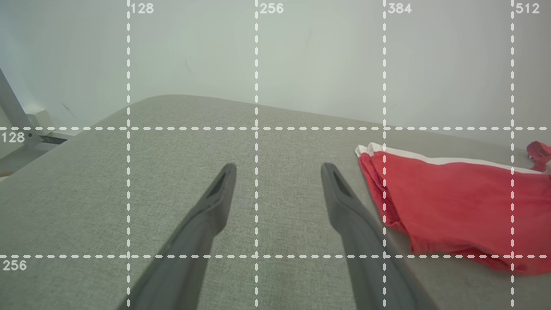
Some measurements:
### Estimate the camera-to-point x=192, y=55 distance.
About 21.9 inches

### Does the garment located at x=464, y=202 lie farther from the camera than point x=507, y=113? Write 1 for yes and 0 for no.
0

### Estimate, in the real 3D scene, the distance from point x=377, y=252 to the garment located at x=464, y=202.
About 9.3 inches

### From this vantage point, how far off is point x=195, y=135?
About 12.1 inches

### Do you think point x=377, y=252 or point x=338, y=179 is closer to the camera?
Point x=377, y=252

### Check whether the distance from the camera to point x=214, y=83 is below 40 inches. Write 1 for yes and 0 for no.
1

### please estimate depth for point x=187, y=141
About 11.5 inches

